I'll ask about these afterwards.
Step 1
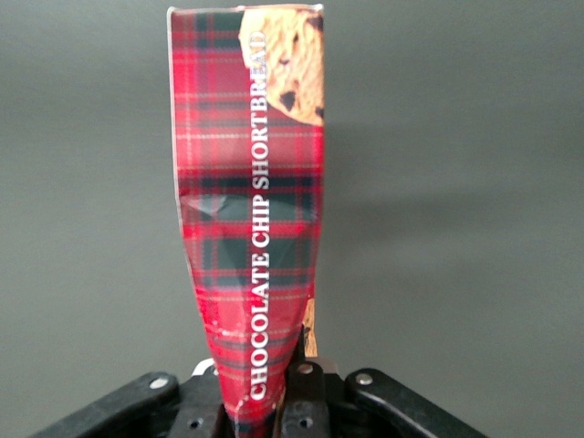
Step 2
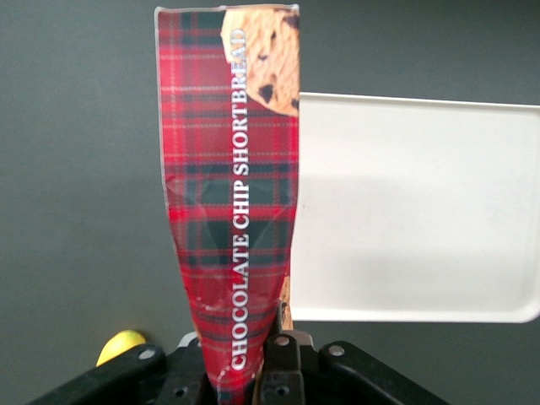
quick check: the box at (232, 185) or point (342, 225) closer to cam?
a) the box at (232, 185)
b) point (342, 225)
a) the box at (232, 185)

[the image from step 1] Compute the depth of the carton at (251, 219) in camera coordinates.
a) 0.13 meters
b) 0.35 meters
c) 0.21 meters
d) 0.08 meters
d) 0.08 meters

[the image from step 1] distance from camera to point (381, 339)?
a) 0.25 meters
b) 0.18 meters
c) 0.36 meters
a) 0.25 meters

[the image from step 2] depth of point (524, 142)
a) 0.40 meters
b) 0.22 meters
a) 0.40 meters

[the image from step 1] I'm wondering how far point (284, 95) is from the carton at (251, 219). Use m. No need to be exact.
0.03 meters

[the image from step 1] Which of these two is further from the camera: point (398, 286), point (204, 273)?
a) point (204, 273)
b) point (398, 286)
b) point (398, 286)

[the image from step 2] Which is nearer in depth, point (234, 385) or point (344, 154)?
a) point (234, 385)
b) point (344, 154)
a) point (234, 385)

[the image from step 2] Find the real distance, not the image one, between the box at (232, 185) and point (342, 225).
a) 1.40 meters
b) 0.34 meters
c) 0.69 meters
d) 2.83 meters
b) 0.34 meters

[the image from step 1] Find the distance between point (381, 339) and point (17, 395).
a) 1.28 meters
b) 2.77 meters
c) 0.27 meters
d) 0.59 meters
c) 0.27 meters

